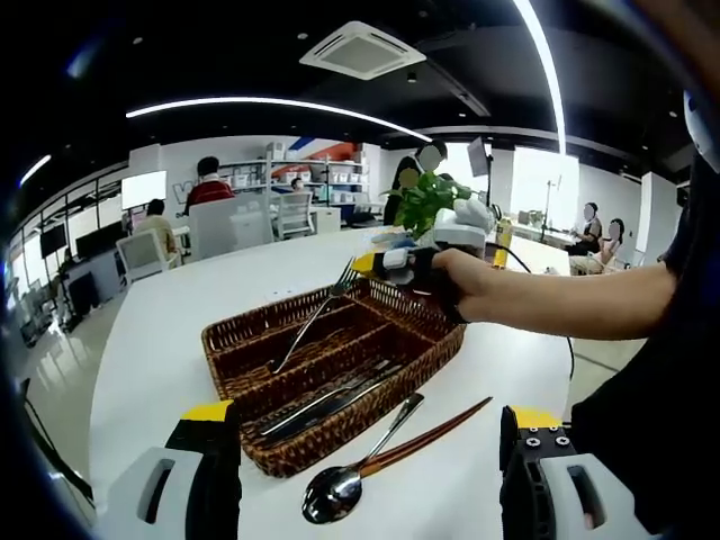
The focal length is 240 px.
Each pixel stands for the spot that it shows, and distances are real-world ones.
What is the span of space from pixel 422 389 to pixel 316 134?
5.12m

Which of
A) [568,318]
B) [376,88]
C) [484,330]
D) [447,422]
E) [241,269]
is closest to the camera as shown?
[568,318]

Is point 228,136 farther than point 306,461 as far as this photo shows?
Yes

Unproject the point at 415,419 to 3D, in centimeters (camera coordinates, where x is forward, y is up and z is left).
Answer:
(23.4, -14.6, -4.8)

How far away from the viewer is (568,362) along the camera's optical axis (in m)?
0.30

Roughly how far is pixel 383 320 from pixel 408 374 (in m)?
0.11

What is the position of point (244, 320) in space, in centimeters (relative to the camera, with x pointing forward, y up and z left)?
(34.9, -5.2, 21.0)

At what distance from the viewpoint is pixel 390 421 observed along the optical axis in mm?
233

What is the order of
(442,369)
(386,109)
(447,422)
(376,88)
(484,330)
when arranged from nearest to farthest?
(447,422)
(442,369)
(484,330)
(376,88)
(386,109)

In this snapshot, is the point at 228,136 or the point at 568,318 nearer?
the point at 568,318

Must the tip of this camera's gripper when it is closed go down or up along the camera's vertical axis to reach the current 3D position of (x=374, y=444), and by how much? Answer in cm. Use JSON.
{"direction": "down", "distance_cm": 10.7}

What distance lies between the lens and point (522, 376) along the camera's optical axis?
0.944ft

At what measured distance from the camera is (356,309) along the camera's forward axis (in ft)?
1.34

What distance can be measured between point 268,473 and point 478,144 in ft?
7.86

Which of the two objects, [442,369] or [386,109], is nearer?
[442,369]

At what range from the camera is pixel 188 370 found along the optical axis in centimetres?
27.1

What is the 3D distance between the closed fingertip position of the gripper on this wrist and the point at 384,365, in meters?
0.21

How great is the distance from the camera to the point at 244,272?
2.195 feet

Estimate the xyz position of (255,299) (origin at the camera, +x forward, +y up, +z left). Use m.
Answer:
(0.507, -0.027, 0.270)

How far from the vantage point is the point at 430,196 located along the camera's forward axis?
29.29 inches

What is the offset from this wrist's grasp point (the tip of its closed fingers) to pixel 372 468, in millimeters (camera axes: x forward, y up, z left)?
(54, -120, -3)

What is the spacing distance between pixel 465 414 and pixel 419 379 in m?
0.07

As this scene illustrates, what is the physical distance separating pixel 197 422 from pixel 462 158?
5040 millimetres

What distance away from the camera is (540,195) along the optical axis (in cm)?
329.3

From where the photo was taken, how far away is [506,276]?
21.3cm

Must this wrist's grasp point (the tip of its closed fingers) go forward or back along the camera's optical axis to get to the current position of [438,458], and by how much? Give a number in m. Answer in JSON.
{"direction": "forward", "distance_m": 0.060}

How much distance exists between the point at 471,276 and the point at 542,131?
4.92 m
